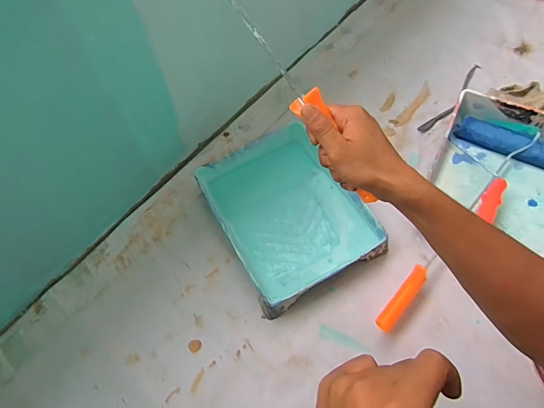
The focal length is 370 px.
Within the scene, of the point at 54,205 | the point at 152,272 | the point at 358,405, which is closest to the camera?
the point at 358,405

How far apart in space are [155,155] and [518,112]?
0.79 metres

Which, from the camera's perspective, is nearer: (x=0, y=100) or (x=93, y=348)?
(x=0, y=100)

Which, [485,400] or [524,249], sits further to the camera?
[485,400]

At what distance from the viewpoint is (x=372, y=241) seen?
2.388ft

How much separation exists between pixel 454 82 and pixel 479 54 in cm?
12.4

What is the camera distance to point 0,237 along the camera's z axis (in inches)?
24.77

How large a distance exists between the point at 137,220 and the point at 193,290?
0.675 feet

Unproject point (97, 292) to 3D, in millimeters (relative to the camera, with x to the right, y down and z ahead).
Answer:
(-351, 178, 754)

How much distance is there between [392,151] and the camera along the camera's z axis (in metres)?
0.38

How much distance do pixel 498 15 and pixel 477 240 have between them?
1.00 m

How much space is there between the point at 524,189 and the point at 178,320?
2.454 ft

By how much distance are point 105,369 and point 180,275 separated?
21.2 cm

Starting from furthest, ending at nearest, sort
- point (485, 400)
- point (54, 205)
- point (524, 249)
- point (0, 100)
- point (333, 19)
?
point (333, 19), point (54, 205), point (485, 400), point (0, 100), point (524, 249)

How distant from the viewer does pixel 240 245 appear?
2.441 ft

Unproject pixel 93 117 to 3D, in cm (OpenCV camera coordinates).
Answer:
(-29.8, -14.4, 62.3)

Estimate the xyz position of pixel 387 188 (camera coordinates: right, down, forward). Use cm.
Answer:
(11.0, -1.5, 35.9)

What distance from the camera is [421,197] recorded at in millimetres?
350

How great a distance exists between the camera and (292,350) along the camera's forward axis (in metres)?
0.68

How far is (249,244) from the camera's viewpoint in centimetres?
75.6

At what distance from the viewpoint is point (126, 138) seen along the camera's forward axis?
70.9 centimetres

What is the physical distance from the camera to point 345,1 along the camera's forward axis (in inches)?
40.42

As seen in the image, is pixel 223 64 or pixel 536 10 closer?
pixel 223 64
